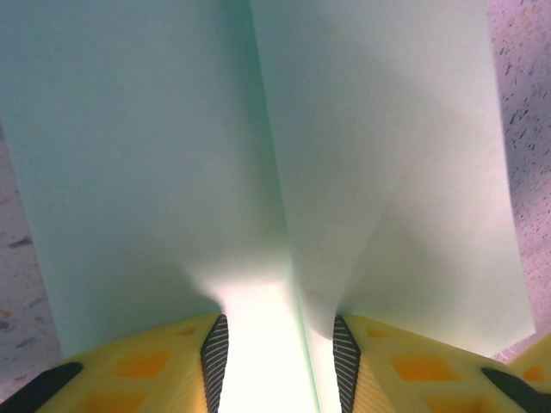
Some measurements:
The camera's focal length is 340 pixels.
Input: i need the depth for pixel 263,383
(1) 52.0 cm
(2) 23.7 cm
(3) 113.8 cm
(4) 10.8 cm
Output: (4) 10.8 cm
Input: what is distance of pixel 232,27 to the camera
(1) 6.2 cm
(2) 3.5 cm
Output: (1) 6.2 cm
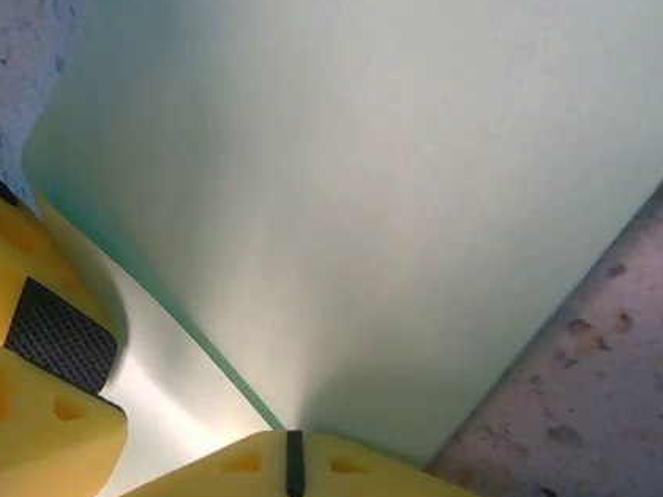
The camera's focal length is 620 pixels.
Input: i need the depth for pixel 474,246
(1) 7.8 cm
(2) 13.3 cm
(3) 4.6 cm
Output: (1) 7.8 cm
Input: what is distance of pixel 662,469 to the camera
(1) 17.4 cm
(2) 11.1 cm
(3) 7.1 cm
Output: (3) 7.1 cm
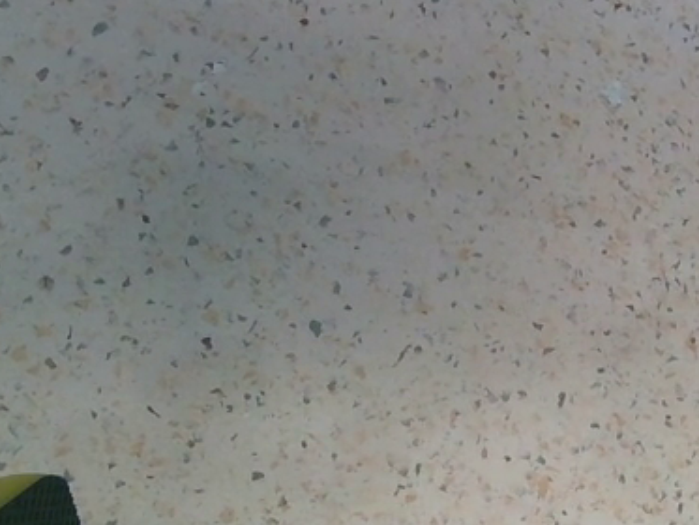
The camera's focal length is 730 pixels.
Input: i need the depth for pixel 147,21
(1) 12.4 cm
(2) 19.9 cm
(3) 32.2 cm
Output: (2) 19.9 cm
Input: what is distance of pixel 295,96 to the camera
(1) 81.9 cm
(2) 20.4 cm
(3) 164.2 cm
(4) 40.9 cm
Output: (2) 20.4 cm
